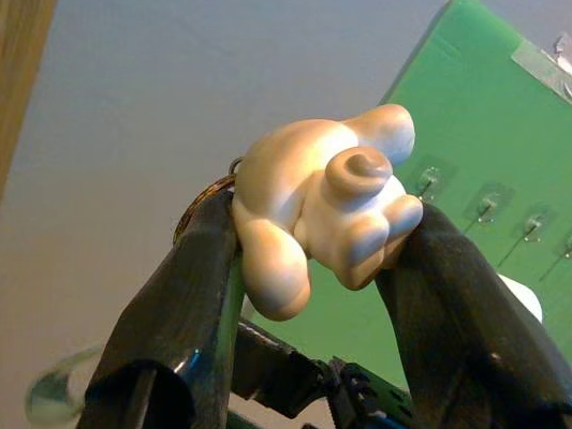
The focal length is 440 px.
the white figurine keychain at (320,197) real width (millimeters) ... 34
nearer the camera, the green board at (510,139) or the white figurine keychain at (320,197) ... white figurine keychain
